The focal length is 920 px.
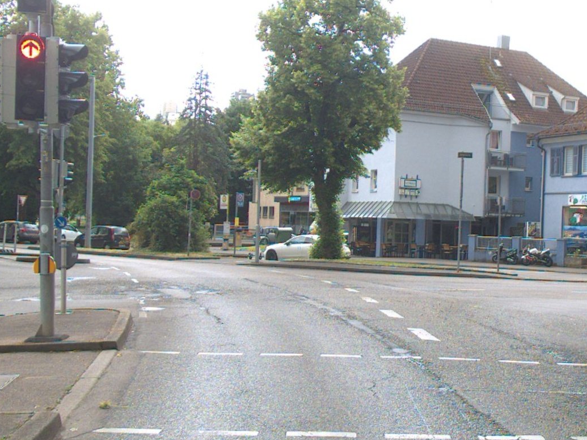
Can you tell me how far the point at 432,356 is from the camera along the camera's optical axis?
10.8 m

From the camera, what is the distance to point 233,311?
1614 cm

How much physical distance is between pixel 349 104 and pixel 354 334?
83.5 ft

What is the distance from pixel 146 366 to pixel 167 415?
107 inches

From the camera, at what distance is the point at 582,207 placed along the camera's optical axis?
51.1m

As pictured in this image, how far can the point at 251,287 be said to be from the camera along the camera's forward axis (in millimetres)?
21952

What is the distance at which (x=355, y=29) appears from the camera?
35.8 metres

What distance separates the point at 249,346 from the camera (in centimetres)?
1135

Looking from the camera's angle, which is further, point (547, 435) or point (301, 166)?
point (301, 166)

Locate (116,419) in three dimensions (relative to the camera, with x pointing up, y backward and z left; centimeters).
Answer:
(-145, -715, 134)

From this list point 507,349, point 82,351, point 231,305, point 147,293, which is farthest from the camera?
point 147,293

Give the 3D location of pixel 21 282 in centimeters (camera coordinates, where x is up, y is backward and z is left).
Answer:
(-146, -2339, 665)

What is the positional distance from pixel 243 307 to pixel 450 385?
843 centimetres

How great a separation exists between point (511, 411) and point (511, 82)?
5800 centimetres

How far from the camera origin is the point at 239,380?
8971mm

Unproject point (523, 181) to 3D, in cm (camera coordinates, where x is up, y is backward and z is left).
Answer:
(251, -6037, -1539)

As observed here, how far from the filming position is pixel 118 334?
11491mm

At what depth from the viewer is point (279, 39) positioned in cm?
3612

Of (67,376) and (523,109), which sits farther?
(523,109)

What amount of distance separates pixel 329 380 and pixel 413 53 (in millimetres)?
56967

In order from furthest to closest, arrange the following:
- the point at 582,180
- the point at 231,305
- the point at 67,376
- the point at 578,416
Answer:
the point at 582,180 → the point at 231,305 → the point at 67,376 → the point at 578,416

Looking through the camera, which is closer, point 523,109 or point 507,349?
point 507,349

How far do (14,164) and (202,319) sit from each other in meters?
59.2
